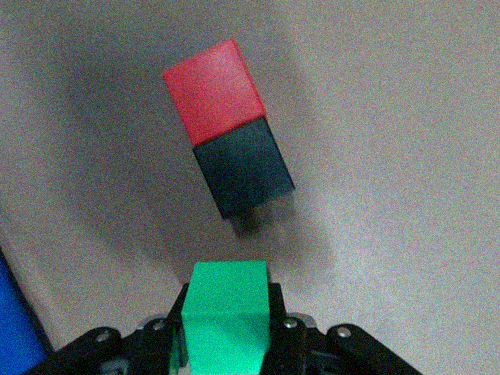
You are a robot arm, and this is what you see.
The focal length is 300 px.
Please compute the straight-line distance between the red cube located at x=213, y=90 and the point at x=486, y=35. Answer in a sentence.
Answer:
The direct distance between the red cube located at x=213, y=90 and the point at x=486, y=35 works out to 14.1 cm.
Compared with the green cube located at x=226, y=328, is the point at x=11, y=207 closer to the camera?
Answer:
no
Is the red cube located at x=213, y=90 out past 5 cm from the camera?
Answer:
yes
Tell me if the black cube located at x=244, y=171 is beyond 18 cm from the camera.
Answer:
no
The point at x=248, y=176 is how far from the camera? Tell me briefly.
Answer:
The scene depth at the point at x=248, y=176 is 12.7 cm.
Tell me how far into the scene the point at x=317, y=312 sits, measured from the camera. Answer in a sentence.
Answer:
The point at x=317, y=312 has a depth from the camera of 16.7 cm.
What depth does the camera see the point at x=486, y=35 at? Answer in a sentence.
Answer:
The point at x=486, y=35 appears at a camera distance of 15.1 cm.
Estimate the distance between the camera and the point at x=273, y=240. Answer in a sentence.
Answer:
Along the camera's viewing axis, the point at x=273, y=240 is 16.5 cm out.
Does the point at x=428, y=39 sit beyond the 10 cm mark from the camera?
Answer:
yes
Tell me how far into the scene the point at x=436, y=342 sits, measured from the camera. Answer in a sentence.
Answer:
The estimated depth of the point at x=436, y=342 from the camera is 16.4 cm.
